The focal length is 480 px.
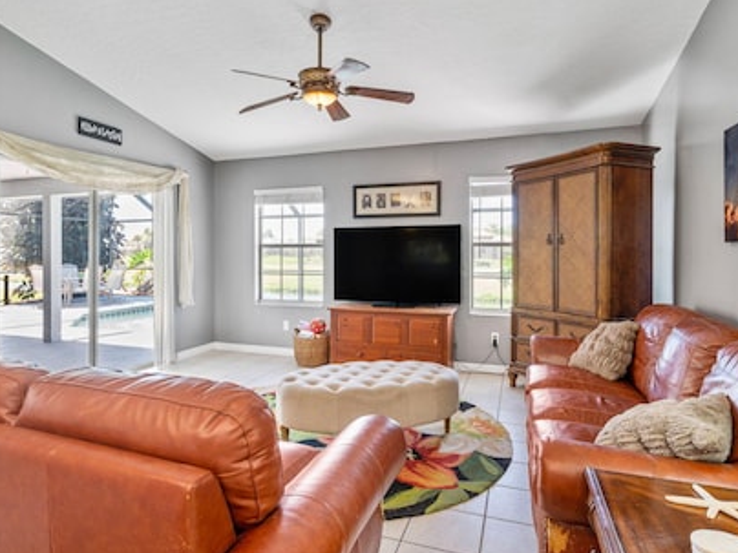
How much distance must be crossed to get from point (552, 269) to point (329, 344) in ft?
8.23

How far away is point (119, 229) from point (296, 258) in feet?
6.87

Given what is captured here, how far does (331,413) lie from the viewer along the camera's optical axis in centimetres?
297

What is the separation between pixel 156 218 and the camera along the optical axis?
17.8 ft

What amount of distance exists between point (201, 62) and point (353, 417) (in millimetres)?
3149

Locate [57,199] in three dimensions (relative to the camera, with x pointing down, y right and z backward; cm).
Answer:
(-78, -317, -467)

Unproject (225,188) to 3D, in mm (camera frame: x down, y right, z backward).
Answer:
(-1191, -1950, -6321)

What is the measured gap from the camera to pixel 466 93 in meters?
4.27

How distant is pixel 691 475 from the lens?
149cm

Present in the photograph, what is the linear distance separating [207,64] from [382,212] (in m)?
2.53

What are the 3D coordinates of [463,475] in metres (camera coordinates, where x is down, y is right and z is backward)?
(1.16, 0.54, -2.94)

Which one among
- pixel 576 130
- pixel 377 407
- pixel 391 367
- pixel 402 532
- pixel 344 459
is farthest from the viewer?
pixel 576 130

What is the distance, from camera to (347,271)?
5.66 meters

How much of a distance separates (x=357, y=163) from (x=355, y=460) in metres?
4.69

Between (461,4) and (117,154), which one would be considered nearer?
(461,4)

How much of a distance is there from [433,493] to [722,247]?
218 cm

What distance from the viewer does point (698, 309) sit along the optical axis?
3.32 meters

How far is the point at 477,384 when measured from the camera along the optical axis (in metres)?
4.88

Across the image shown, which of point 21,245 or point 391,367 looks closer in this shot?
point 391,367

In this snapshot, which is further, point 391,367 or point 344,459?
point 391,367

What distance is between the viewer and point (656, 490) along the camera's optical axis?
4.43ft

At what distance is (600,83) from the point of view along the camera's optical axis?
3.99 metres

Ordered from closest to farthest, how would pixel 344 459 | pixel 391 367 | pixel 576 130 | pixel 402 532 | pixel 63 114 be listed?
pixel 344 459
pixel 402 532
pixel 391 367
pixel 63 114
pixel 576 130
